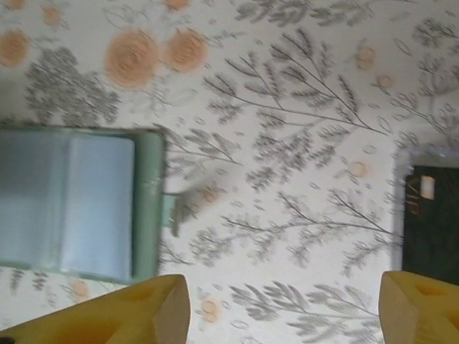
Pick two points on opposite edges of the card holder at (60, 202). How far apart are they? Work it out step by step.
True span ≈ 10.4 cm
Opposite edges: (65, 274), (75, 128)
Span in pixels = √((75 − 65)² + (274 − 128)²) = 146 px
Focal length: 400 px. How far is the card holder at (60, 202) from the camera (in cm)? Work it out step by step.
Distance from the camera = focal length × true span / span in pixels = 400 × 10.4 / 146 = 28.5 cm
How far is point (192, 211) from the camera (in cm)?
25.9
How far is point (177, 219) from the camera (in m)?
0.261
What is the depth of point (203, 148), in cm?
26.0
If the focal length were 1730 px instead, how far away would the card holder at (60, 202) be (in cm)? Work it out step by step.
Distance from the camera = focal length × true span / span in pixels = 1730 × 10.4 / 146 = 123.2 cm
